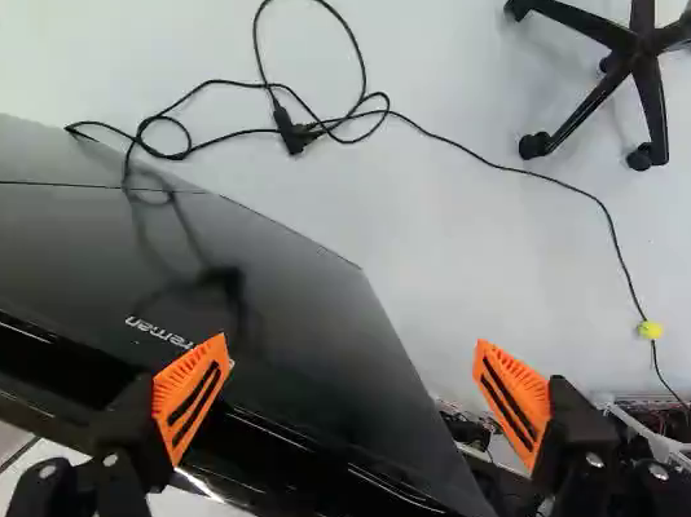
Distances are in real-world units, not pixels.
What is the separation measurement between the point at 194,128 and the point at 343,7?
506 millimetres

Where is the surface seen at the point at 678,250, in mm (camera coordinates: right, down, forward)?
(1143, -29, 1025)

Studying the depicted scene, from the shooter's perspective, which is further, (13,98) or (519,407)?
(13,98)

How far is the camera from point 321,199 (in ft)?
3.021

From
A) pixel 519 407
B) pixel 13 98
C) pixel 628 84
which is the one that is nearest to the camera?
pixel 519 407

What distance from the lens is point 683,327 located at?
3.517 feet

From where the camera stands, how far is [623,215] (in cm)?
99.3

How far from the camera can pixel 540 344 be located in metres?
1.042

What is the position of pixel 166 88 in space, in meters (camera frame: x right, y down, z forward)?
(-0.471, -0.446, 0.846)

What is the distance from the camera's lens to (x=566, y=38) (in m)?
0.894

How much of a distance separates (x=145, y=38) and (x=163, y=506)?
4.794ft

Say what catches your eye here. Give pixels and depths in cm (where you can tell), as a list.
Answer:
- wheeled chair (630, 39): 75.4 cm
- black cable (291, 124)

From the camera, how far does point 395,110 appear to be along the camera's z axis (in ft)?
2.937

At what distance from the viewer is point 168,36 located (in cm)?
82.7

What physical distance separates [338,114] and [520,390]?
889 millimetres

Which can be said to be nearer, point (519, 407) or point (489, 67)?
point (519, 407)

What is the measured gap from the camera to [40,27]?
2.634ft

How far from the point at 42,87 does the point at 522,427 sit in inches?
48.49
